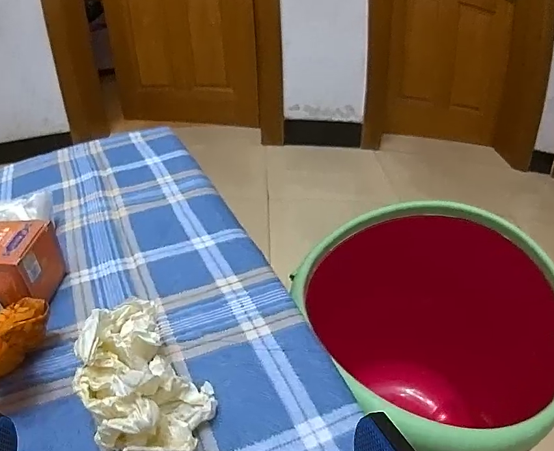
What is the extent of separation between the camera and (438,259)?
38.8 cm

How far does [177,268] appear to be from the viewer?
9.71 inches

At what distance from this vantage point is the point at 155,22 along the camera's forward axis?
5.784ft

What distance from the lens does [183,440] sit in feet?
0.436

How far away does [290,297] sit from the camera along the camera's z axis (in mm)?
228

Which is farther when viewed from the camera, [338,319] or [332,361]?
[338,319]

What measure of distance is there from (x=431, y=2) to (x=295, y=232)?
137.9cm

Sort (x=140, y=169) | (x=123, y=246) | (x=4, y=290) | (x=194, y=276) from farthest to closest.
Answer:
(x=140, y=169)
(x=123, y=246)
(x=194, y=276)
(x=4, y=290)

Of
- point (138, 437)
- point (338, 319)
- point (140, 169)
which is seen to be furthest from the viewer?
point (338, 319)

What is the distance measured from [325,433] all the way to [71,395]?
12.4cm

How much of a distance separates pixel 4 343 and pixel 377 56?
1.745 m

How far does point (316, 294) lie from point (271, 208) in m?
1.035

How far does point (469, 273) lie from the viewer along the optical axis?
0.377 m

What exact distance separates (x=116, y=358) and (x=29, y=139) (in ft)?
6.519

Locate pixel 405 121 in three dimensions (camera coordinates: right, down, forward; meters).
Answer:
(0.678, -0.548, 1.973)

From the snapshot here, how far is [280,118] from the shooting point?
1735 mm

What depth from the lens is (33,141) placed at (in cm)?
170.8

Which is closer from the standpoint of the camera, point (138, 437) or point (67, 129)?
point (138, 437)

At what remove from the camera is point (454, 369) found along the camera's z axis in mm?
432

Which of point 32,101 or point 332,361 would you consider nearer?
point 332,361

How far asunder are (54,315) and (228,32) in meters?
1.793

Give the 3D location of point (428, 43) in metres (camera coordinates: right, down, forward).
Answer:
(0.779, -0.909, 1.750)

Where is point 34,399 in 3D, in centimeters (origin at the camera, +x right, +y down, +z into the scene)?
(-11.9, 8.4, 16.0)
